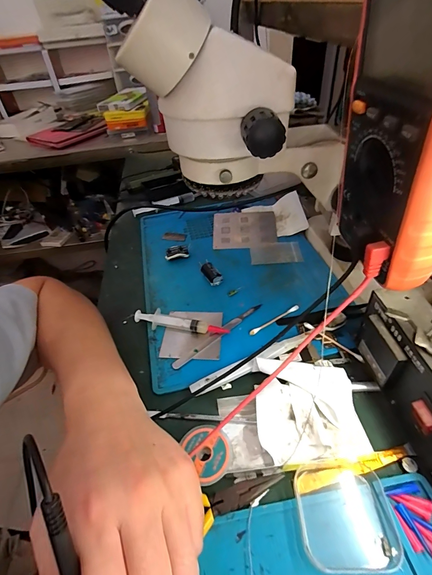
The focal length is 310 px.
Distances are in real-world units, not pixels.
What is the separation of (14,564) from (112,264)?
39.4 cm

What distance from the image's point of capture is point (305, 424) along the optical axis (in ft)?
0.908

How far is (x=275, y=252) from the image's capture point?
1.503 ft

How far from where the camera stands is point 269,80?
22.2 centimetres

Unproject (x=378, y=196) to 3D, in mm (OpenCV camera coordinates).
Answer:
(105, -59, 202)

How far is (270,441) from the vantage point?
0.275 m

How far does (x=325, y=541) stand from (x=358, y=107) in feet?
0.957

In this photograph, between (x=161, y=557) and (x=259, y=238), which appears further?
(x=259, y=238)

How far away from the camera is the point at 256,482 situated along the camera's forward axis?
0.251 m

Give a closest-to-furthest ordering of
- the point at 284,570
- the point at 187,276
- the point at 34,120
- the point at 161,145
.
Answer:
the point at 284,570
the point at 187,276
the point at 161,145
the point at 34,120

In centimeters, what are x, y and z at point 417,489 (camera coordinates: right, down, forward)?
(15.1, 15.0, 24.5)

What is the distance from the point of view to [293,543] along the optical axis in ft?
0.757

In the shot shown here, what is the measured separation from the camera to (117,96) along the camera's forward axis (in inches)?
31.82

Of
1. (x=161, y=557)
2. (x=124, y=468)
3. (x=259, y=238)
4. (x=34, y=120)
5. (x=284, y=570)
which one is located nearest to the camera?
(x=161, y=557)

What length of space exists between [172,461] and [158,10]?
0.979 ft

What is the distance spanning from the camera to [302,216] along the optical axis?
0.482 m

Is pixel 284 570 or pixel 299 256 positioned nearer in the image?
pixel 284 570

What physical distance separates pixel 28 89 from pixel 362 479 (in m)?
1.291

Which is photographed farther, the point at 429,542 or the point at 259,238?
the point at 259,238

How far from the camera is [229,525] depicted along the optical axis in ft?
0.787

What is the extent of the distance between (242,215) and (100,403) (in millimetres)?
378

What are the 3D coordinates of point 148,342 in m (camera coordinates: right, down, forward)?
(-0.077, 0.063, 0.363)

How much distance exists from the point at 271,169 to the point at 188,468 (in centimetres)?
26.4
